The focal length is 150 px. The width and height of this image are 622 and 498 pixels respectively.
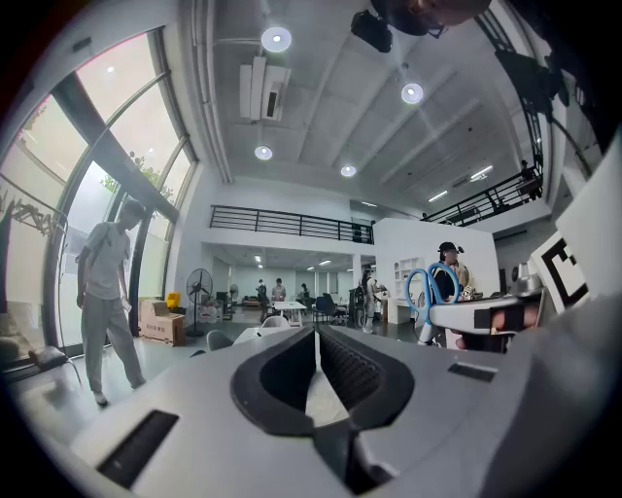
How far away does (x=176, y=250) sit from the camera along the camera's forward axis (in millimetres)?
2573

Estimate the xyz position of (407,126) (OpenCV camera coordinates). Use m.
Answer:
(3.057, -3.950, 3.327)

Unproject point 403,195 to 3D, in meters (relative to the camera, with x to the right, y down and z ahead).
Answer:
(4.598, -2.731, 6.373)

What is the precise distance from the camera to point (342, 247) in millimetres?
4850

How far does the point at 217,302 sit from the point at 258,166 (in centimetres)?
489.2

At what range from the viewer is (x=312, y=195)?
5.134 meters

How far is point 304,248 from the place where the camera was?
448.4 cm

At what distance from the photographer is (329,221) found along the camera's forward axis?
5077mm

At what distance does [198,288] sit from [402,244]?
529.8 cm

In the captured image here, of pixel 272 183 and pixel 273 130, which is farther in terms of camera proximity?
pixel 272 183

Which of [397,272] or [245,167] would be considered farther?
[245,167]

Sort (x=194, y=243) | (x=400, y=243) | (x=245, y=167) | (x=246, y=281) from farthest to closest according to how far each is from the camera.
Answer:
(x=246, y=281) > (x=245, y=167) > (x=400, y=243) > (x=194, y=243)

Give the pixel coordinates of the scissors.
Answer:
[426, 287]

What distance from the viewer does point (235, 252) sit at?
17.294ft

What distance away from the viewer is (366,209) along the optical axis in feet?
22.107

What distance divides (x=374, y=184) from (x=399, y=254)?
365.6 cm

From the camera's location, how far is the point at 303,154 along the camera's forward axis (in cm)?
477.7

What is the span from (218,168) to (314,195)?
339.9 centimetres
